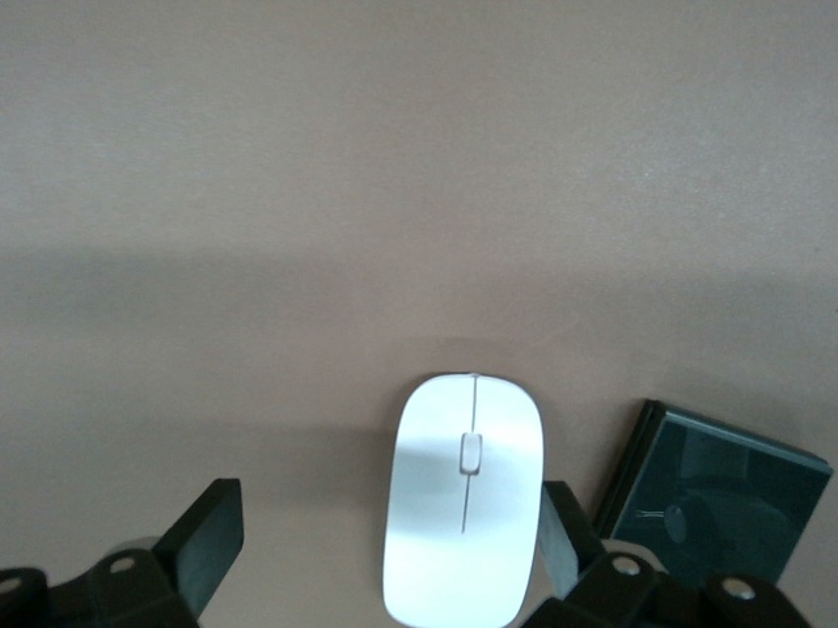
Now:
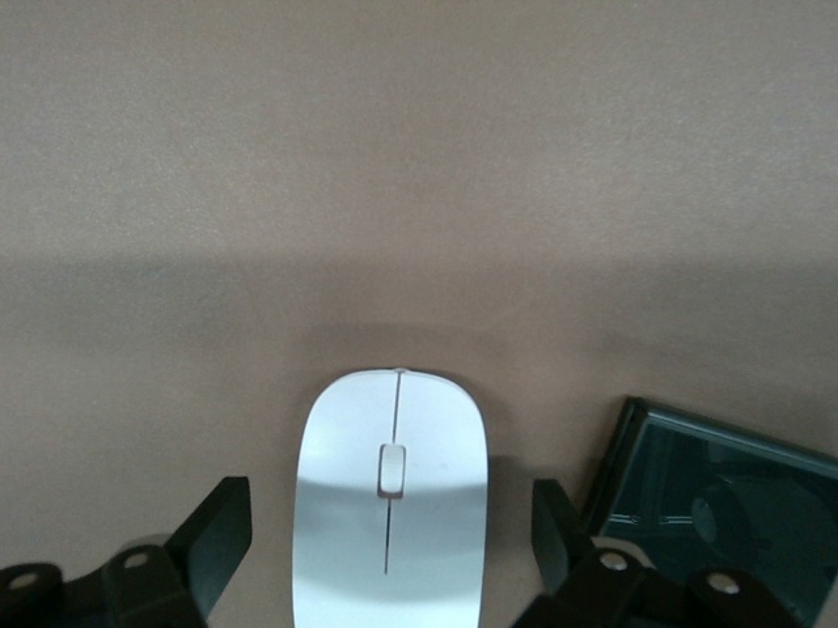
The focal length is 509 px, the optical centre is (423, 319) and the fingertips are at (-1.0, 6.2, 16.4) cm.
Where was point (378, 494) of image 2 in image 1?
[459, 472]
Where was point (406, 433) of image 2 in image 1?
[482, 425]
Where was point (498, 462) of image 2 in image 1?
[544, 450]
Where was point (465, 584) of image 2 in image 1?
[523, 544]
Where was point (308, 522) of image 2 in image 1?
[403, 492]
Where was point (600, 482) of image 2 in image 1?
[622, 470]
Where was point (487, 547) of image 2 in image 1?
[539, 520]
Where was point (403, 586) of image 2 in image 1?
[476, 544]
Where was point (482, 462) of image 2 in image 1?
[540, 449]
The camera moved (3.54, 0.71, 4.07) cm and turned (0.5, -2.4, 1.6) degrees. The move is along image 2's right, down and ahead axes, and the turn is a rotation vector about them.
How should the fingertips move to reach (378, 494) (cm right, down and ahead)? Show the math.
Same point in image 1: (459, 472)
Lens distortion: small
With the camera's turn undone = (459, 472) rotated by (-0.5, 2.4, -1.6) degrees = (485, 476)
Disparity in x = 485 - 378 = 107 px
Pixels from centre = 485 - 423 = 62 px
Depth = (focal length * move right - pixels from centre * move ahead) / disparity = (509 * 3.54 - 62 * 4.07) / 107 = (1801.86 - 252.34) / 107 = 1549.52 / 107 = 14.5 cm
Right of the camera = (x - centre x) * depth / focal length = (378 - 423) * 14.5 / 509 = -1.3 cm
Down from the camera = (y - centre y) * depth / focal length = (494 - 319) * 14.5 / 509 = 5.0 cm
From the fingertips = (right, down, depth) - fingertips = (-1.3, 5.0, 14.5) - (-1.0, 6.2, 16.4) = (-0.3, -1.2, -1.9) cm
Between the fingers? maybe
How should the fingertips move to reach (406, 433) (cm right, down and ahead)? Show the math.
Same point in image 1: (482, 425)
Lens distortion: small
With the camera's turn undone = (482, 425) rotated by (-0.5, 2.4, -1.6) degrees = (507, 428)
Disparity in x = 507 - 406 = 101 px
Pixels from centre = 507 - 423 = 84 px
Depth = (focal length * move right - pixels from centre * move ahead) / disparity = (509 * 3.54 - 84 * 4.07) / 101 = (1801.86 - 341.88) / 101 = 1459.98 / 101 = 14.5 cm
Right of the camera = (x - centre x) * depth / focal length = (406 - 423) * 14.5 / 509 = -0.5 cm
Down from the camera = (y - centre y) * depth / focal length = (433 - 319) * 14.5 / 509 = 3.2 cm
From the fingertips = (right, down, depth) - fingertips = (-0.5, 3.2, 14.5) - (-1.0, 6.2, 16.4) = (0.5, -3.0, -1.9) cm
Between the fingers? no
